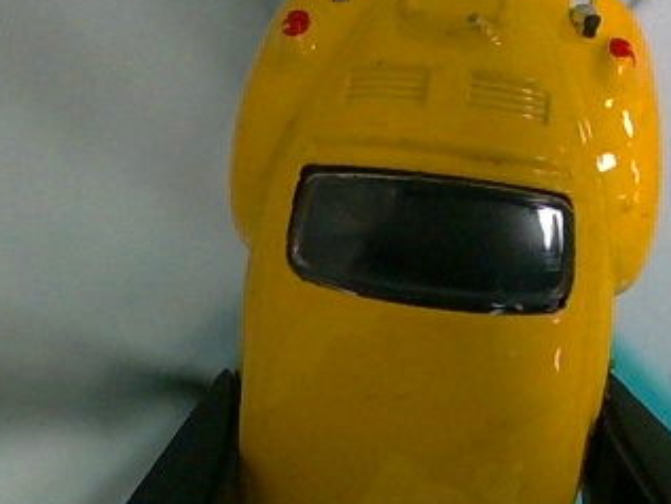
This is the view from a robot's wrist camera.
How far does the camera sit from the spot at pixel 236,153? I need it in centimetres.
Approximately 9.1 centimetres
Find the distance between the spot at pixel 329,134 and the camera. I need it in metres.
Approximately 0.080 metres
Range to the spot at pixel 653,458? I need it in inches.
Approximately 3.1 inches
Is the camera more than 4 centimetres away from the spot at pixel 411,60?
Yes
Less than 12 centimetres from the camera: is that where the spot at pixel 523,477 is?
Yes
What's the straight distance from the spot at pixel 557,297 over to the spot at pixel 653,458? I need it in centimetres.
Approximately 1.7 centimetres
